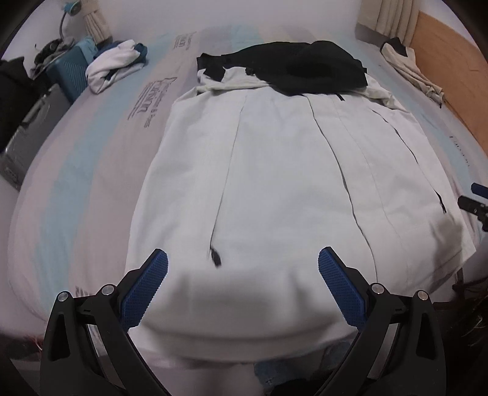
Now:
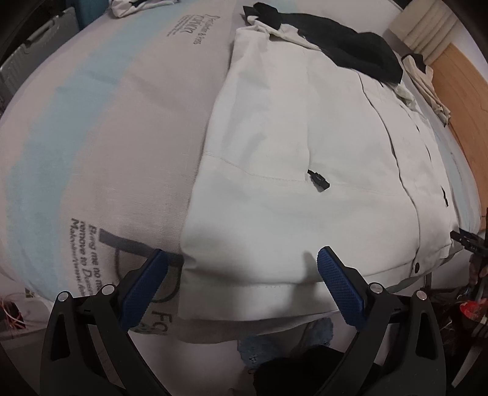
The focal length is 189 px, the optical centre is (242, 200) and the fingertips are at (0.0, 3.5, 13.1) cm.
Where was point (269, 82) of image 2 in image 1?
[192, 160]
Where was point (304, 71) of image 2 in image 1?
[235, 126]
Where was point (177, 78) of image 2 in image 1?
[127, 175]
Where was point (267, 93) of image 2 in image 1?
[187, 175]
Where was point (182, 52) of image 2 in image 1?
[134, 140]
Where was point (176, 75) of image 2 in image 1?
[127, 171]
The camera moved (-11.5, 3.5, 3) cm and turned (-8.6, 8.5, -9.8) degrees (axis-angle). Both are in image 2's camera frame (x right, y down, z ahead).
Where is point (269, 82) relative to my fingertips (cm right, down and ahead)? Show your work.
Same point in image 1: (192, 160)
Lens distortion: too large to triangulate
Depth ≈ 16.5 cm
Right of the camera ≈ 2.7 cm
Down from the camera ≈ -12.1 cm
Offset = (right, down, depth) − fingertips = (2.7, -12.1, 16.5) − (0.0, 3.5, 13.1) = (2.7, -15.6, 3.4) cm
Would the fingertips close on that exact spot? no
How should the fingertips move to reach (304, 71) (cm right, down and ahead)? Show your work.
Same point in image 1: (235, 126)
Lens distortion: too large to triangulate
Depth ≈ 20.3 cm
Right of the camera ≈ 8.5 cm
Down from the camera ≈ -17.5 cm
Offset = (right, down, depth) − fingertips = (8.5, -17.5, 20.3) − (0.0, 3.5, 13.1) = (8.5, -21.0, 7.2) cm
Would the fingertips close on that exact spot? no
